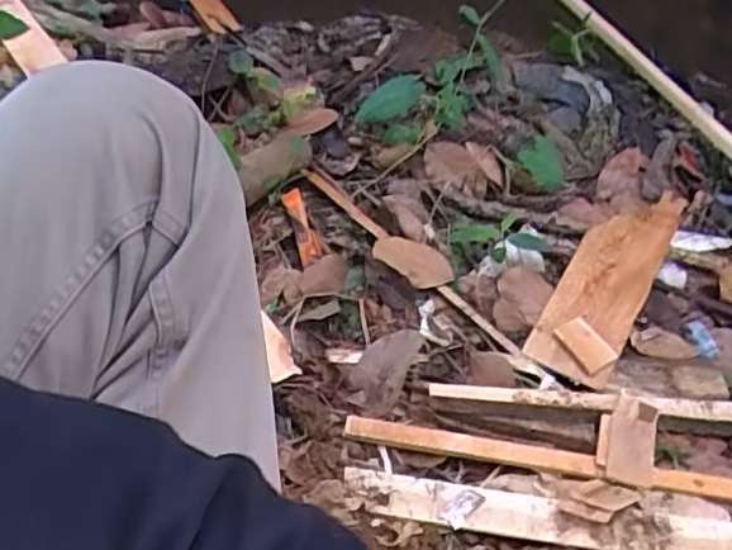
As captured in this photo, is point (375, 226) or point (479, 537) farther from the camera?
point (375, 226)

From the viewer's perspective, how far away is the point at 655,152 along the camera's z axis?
111.3 cm

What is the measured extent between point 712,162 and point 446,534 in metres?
0.735

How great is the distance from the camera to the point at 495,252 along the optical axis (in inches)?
38.95

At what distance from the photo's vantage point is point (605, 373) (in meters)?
0.900

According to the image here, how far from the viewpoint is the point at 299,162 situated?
1047 mm

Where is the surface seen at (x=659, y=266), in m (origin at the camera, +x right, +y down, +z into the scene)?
(0.389, -0.011, 1.005)

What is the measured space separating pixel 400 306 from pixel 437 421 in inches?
6.49

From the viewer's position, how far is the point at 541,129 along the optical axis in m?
1.105

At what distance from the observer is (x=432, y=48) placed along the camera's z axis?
1233 millimetres

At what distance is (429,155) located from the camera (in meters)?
1.082

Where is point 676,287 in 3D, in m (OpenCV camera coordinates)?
(0.411, 0.016, 1.003)

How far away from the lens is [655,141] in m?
1.134

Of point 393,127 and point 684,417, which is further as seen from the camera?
point 393,127

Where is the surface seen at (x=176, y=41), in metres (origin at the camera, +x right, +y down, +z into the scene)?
(-0.292, -0.360, 1.168)

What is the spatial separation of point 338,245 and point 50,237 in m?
0.666

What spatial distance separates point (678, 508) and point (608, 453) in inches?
3.69

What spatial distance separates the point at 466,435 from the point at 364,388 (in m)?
0.124

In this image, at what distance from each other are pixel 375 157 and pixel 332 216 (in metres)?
0.126

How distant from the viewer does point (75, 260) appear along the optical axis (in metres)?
0.331

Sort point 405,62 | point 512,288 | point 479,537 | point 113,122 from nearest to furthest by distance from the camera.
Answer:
1. point 113,122
2. point 479,537
3. point 512,288
4. point 405,62

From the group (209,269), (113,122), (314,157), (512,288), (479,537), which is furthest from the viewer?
(314,157)

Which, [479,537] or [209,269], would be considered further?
[479,537]
